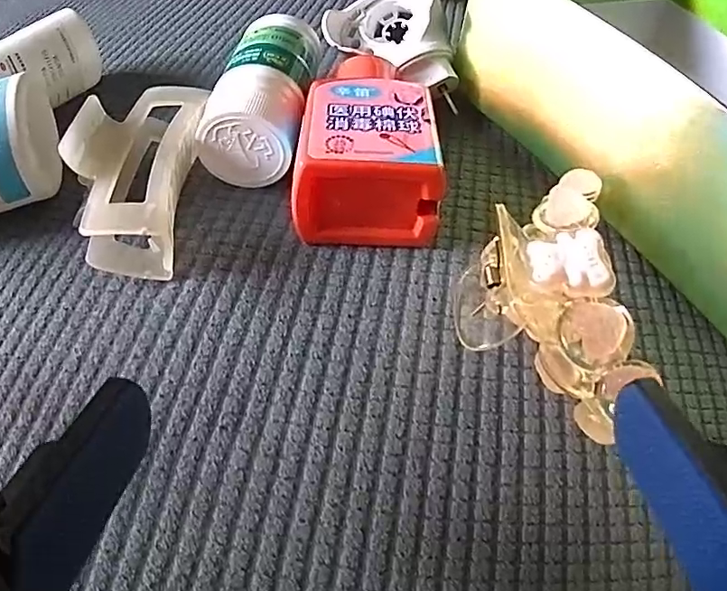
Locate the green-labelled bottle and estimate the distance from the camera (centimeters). (260, 114), 17.6 cm
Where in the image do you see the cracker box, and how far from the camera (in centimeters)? Not in this picture.
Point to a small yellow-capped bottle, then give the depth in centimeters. Not in the image.
